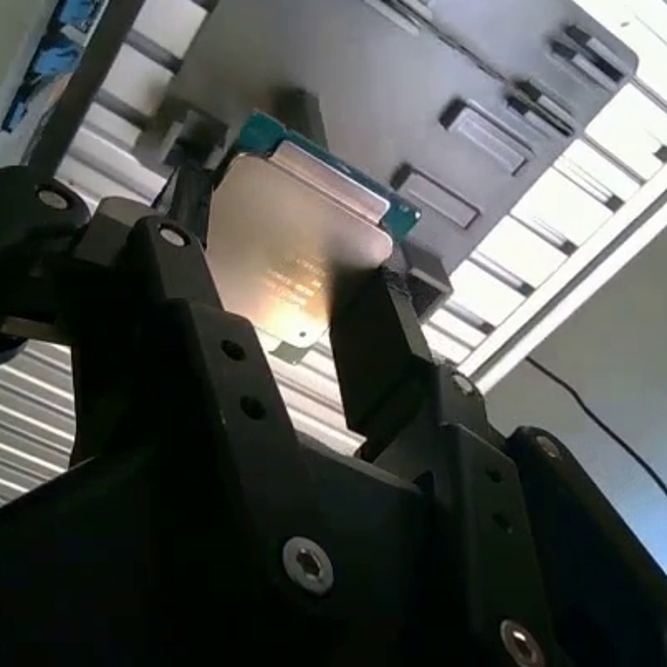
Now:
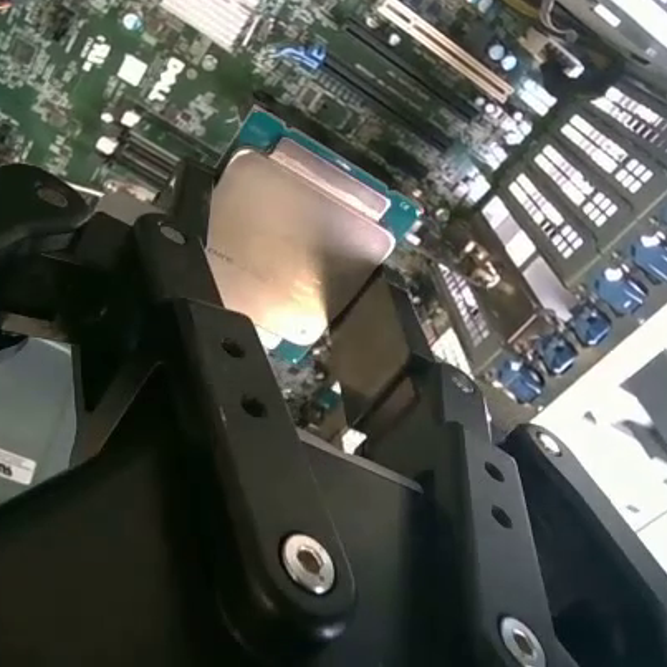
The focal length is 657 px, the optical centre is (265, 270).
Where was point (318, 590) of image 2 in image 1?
on the gripper
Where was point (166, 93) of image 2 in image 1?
out of view
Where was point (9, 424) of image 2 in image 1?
out of view
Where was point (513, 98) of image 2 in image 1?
out of view
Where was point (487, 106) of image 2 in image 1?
out of view
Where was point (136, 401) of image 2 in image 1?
on the gripper
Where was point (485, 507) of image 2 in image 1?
on the gripper
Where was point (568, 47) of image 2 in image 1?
out of view
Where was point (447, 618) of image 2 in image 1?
on the gripper
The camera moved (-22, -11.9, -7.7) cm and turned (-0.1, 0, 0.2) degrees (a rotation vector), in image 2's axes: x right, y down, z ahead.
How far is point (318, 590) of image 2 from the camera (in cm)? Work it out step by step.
Match in image 1: it moves with the camera, so can't triangulate
Depth ≈ 6.1 cm
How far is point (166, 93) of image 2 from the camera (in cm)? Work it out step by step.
Match in image 1: out of view, so can't triangulate
Depth ≈ 35.9 cm
